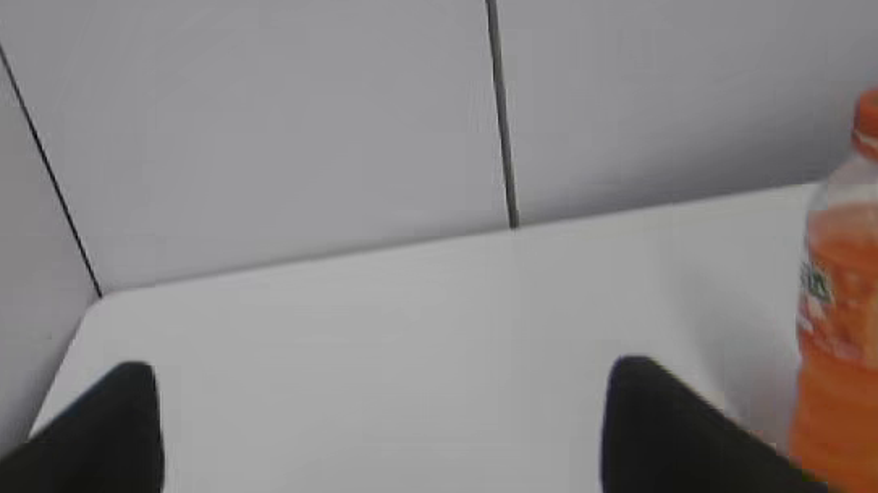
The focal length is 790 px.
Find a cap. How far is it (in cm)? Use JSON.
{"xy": [867, 112], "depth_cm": 35.0}
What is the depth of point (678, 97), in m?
0.710
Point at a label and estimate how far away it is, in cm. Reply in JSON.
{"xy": [838, 307], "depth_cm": 37.3}
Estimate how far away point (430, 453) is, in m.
0.523
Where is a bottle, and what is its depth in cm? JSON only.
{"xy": [835, 435], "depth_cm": 40.6}
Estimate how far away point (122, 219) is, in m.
0.750
